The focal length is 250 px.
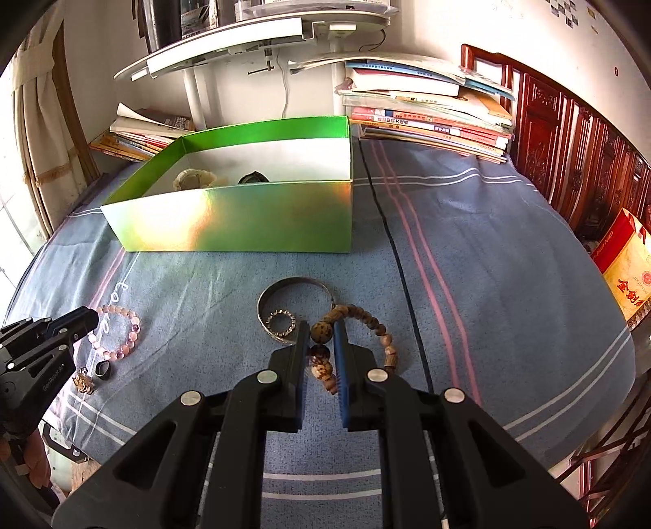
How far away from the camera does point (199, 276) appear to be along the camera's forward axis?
218 millimetres

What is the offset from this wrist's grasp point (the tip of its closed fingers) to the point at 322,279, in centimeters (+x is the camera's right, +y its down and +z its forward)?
(-0.1, -2.4, 7.9)

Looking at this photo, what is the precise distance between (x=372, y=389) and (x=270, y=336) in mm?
116

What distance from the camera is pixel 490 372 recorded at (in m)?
0.14

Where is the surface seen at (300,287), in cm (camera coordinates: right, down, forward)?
(-1.8, 1.8, 20.5)

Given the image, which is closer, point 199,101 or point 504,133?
point 504,133

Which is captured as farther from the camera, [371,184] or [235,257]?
[371,184]

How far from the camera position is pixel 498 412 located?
117 mm

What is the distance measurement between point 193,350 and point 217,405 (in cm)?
11.7

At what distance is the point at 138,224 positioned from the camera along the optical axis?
0.21 m

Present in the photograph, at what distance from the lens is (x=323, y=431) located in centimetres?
12.6

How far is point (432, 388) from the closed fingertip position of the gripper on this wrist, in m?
0.09

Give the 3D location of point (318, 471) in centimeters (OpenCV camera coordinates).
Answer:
(-0.2, 12.0, 10.9)

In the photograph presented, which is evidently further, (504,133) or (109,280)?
(504,133)

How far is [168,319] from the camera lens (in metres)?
0.19

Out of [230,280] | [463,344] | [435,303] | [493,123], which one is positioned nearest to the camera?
[463,344]

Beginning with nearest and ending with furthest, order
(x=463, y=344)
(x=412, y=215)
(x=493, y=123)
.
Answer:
(x=463, y=344) → (x=412, y=215) → (x=493, y=123)

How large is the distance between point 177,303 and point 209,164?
0.27m

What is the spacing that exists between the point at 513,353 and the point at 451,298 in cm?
7.3

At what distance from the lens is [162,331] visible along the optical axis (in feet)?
0.58

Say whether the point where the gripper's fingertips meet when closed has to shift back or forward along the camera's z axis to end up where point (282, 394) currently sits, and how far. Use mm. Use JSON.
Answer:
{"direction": "back", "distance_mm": 57}

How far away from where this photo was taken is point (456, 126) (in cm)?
34.5

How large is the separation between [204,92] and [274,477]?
0.75 meters

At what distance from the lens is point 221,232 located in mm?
216

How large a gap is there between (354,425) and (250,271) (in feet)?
0.58

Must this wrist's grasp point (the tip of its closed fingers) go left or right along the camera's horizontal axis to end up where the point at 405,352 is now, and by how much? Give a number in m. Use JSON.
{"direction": "right", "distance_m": 0.057}

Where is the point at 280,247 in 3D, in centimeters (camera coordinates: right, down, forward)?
(-3.7, -1.5, 22.4)
